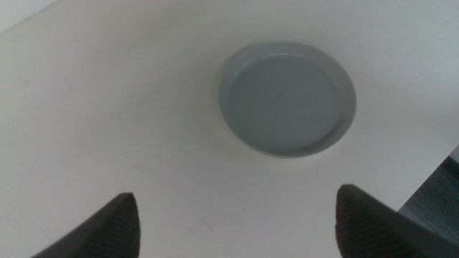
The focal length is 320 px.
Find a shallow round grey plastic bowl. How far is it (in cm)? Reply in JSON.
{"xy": [287, 93], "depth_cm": 45.4}
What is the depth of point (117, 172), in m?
0.422
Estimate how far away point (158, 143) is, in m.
0.437
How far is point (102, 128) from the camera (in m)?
0.453
